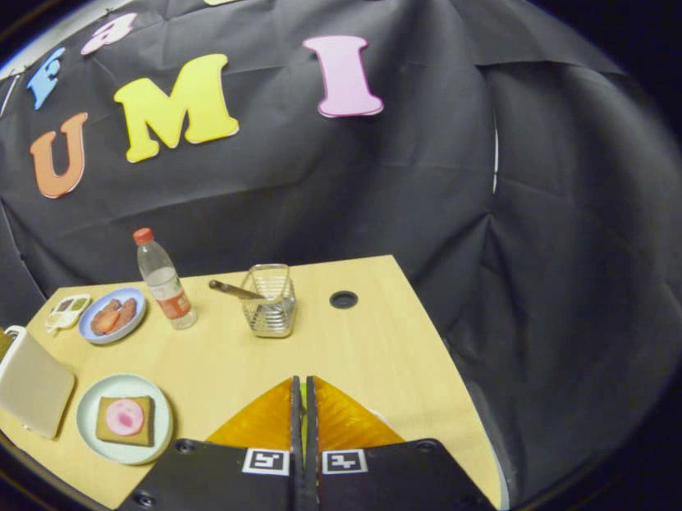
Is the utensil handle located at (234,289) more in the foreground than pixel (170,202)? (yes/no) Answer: yes
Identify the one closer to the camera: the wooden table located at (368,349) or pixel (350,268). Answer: the wooden table located at (368,349)
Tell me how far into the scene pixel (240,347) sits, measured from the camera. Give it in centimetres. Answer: 40.8 cm
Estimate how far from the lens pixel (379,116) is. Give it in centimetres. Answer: 60.9 cm
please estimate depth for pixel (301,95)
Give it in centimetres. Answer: 55.4 cm
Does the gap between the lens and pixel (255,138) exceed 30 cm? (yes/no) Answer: yes
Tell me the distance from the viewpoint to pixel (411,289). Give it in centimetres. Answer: 53.5 cm
